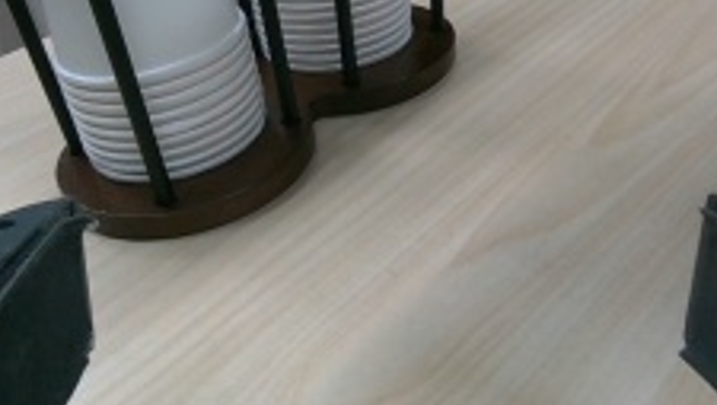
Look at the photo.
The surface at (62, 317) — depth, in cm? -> 8.3 cm
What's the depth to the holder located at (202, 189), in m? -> 0.253 m
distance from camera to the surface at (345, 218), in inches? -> 9.8 in
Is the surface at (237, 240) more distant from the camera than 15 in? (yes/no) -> No
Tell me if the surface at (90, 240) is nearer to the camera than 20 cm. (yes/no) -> No
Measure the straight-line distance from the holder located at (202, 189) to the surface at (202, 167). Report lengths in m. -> 0.011 m
